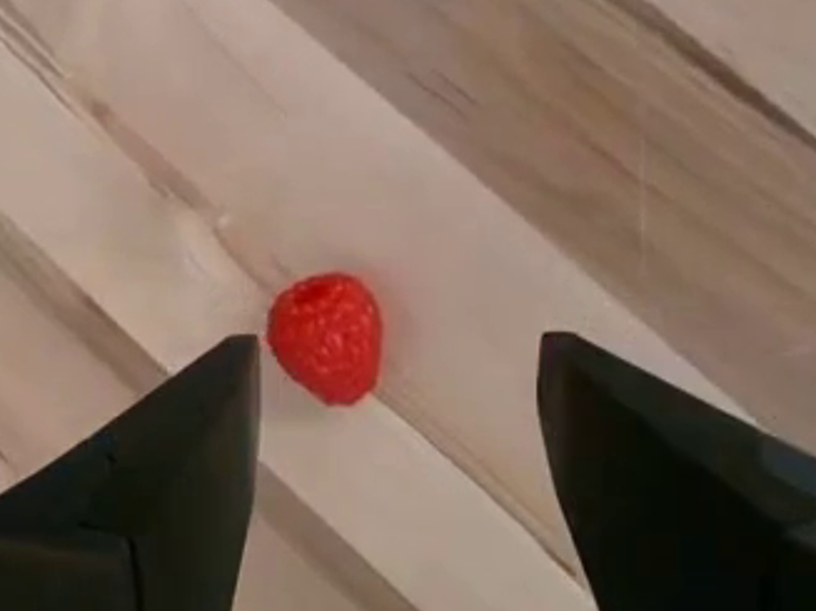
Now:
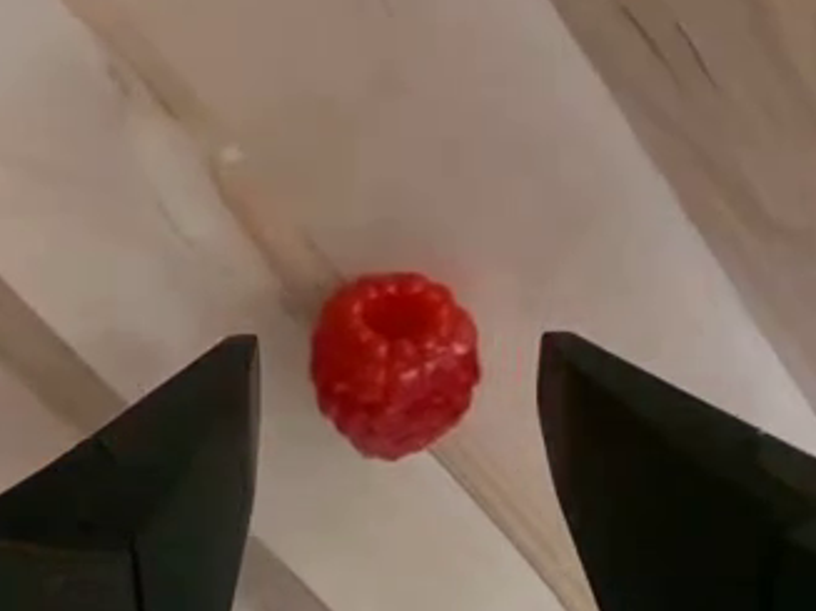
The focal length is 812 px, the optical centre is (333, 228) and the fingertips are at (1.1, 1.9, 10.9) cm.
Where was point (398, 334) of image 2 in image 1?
[313, 303]
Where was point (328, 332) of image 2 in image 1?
[275, 314]
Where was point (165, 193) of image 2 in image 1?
[195, 254]
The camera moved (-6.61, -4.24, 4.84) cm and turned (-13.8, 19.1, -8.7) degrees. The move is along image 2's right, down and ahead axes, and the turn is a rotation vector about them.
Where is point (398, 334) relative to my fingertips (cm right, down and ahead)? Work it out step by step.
Same point in image 1: (313, 303)
Lens distortion: small
Without the rotation = (313, 303) rotated by (13.8, -19.1, 8.7) degrees = (31, 77)
Parallax in x = 31 - 398 = -367 px
Pixels from centre = 31 - 333 = -302 px
Depth = (focal length · move right - pixels from centre · move ahead) / parallax = (812 · (-6.61) - (-302) · 4.84) / (-367) = (-5367.32 - (-1461.68)) / (-367) = -3905.64 / (-367) = 10.6 cm
Right of the camera = (x - centre x) · depth / focal length = (398 - 333) · 10.6 / 812 = 0.8 cm
Down from the camera = (y - centre y) · depth / focal length = (334 - 228) · 10.6 / 812 = 1.4 cm
Offset = (right, down, depth) - fingertips = (0.8, 1.4, 10.6) - (1.1, 1.9, 10.9) = (-0.3, -0.5, -0.3) cm
Would closing now pinch that exact spot? yes
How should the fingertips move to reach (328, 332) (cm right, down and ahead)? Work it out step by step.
Same point in image 1: (275, 314)
Lens distortion: small
Without the rotation = (275, 314) rotated by (13.8, -19.1, 8.7) degrees = (-14, 82)
Parallax in x = -14 - 328 = -342 px
Pixels from centre = -14 - 333 = -347 px
Depth = (focal length · move right - pixels from centre · move ahead) / parallax = (812 · (-6.61) - (-347) · 4.84) / (-342) = (-5367.32 - (-1679.48)) / (-342) = -3687.84 / (-342) = 10.8 cm
Right of the camera = (x - centre x) · depth / focal length = (328 - 333) · 10.8 / 812 = -0.1 cm
Down from the camera = (y - centre y) · depth / focal length = (332 - 228) · 10.8 / 812 = 1.4 cm
Offset = (right, down, depth) - fingertips = (-0.1, 1.4, 10.8) - (1.1, 1.9, 10.9) = (-1.2, -0.5, -0.1) cm
Would closing now pinch that exact spot? yes
